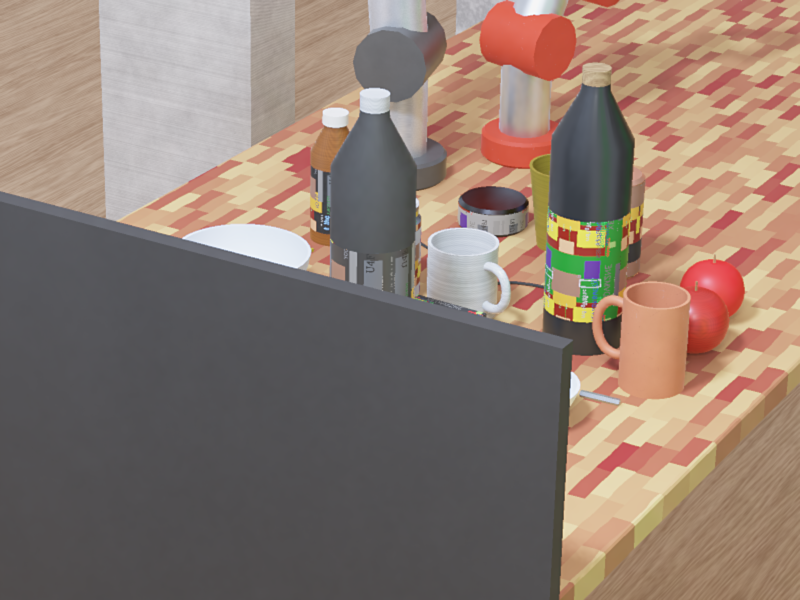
### Distance of the surface at column 531, row 110 from camera < 4m?
Yes.

### How far away from the viewer does the surface at column 223, row 168 sit?
About 3.11m.

### So how far away from us is the mug seen at column 467, row 270 in this picture?
About 2.67m.

### how far between the mug seen at column 467, row 270 and the bottle seen at column 588, row 215
About 0.17m.

### What is the true 3D distance from the surface at column 531, row 110 to the surface at column 779, row 364?
About 0.63m.

### Could you tell me how far apart the surface at column 749, row 584 and the surface at column 223, row 168 really are?
About 1.20m.

### Would you say the bottle seen at column 588, row 215 sits under 6m away from the camera?
Yes.

